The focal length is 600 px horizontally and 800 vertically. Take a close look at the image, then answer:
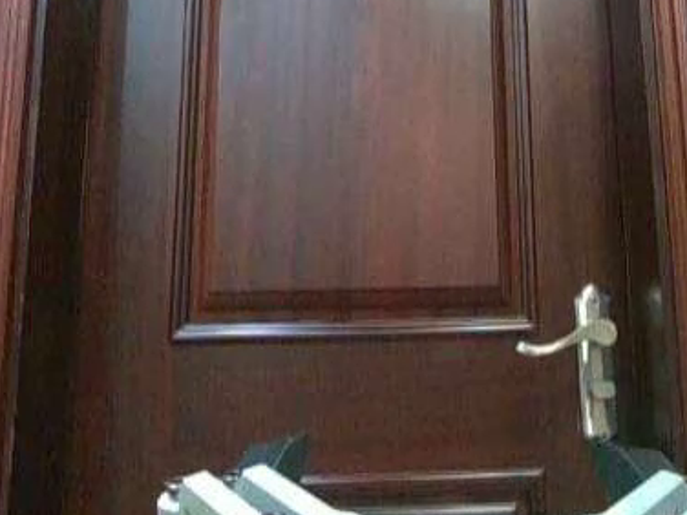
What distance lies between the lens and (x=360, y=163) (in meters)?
0.73

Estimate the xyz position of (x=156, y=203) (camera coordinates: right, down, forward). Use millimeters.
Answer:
(-220, -49, 743)

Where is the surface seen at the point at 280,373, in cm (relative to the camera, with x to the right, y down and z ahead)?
(-7.0, 10.0, 69.8)

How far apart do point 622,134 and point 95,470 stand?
0.68 m

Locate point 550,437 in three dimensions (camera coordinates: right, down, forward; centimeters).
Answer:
(23.8, 15.5, 65.5)

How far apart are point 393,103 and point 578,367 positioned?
1.076ft

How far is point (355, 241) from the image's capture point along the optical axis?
2.336 feet

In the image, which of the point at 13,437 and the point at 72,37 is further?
the point at 72,37

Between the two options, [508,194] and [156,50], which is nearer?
[508,194]

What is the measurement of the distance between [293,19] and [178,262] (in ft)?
0.88

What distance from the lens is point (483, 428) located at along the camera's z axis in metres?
0.67

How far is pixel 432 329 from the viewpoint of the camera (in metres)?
0.69

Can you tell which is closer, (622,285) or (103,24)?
(622,285)

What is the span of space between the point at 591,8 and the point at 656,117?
0.593 feet

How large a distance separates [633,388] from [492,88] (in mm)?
320

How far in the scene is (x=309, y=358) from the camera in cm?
69.8

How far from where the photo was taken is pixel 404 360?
0.69 meters

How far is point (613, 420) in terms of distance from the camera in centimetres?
63.9

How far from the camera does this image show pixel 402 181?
0.72 m

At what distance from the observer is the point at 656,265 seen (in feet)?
1.97

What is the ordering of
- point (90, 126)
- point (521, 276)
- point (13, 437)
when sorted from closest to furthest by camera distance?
point (13, 437), point (521, 276), point (90, 126)

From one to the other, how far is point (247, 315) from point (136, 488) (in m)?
0.19

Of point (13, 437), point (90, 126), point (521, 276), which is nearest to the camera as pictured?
point (13, 437)
